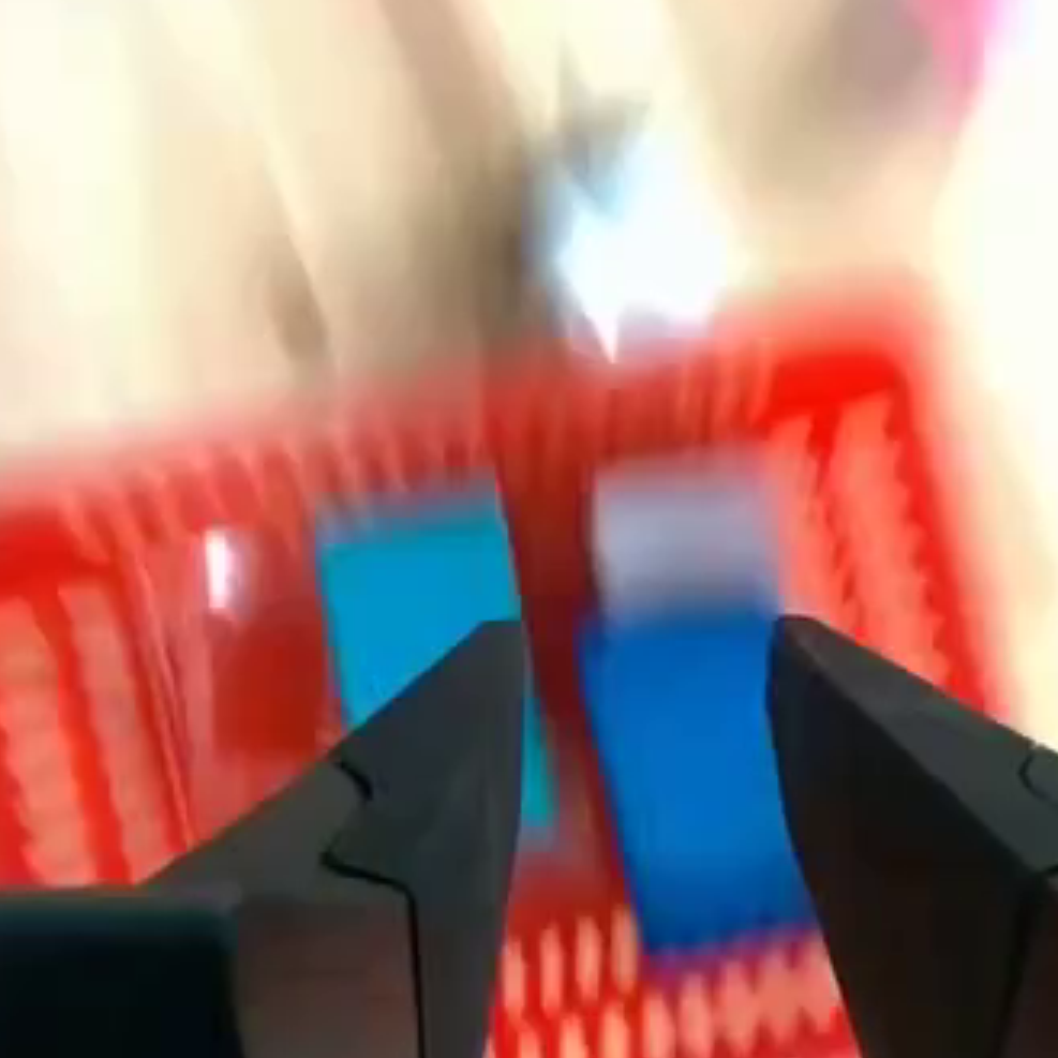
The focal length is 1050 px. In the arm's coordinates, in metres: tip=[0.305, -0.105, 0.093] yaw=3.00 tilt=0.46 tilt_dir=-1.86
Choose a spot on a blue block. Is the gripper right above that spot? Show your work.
Blue block: at (676, 664)
Going straight down, the gripper lands at: (594, 638)
Error right in the picture ~ 0.015 m
Error up in the picture ~ -0.004 m
Picture right, in the arm's axes = (cos(yaw), sin(yaw)) = (cos(3.00), sin(3.00)) = (-0.990, 0.141)
Picture up, in the arm's axes = (-sin(yaw), cos(yaw)) = (-0.141, -0.990)
Move = error right * picture right + error up * picture up = 0.015 * (-0.990, 0.141) + (-0.004) * (-0.141, -0.990) = (-0.014, 0.006) m
Target = tip + move = (0.305, -0.105) + (-0.014, 0.006) = (0.291, -0.099) m
Length of the move = sqrt((-0.014)**2 + 0.006**2) = 0.015 m
Lined up (within 0.02 m)? 0.015 < 0.02, so yes
